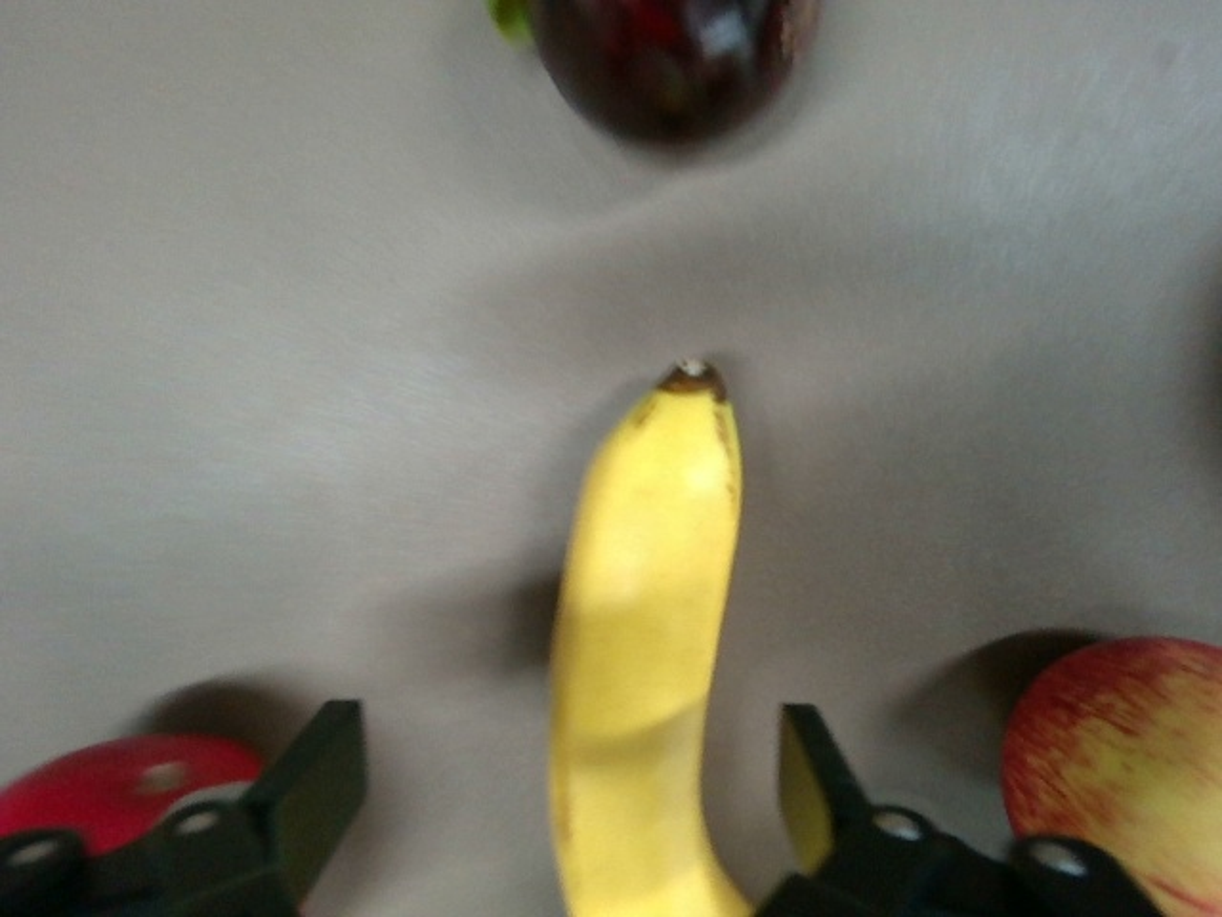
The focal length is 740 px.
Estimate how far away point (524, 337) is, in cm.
18.4
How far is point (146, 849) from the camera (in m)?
0.10
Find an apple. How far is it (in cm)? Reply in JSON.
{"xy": [1114, 736], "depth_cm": 15.2}
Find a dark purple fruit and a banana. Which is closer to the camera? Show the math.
Dark purple fruit: at (652, 67), depth ≈ 13.4 cm
Banana: at (655, 526), depth ≈ 15.6 cm
Comparison: 13.4 < 15.6
Closer: dark purple fruit
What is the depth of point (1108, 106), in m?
0.17
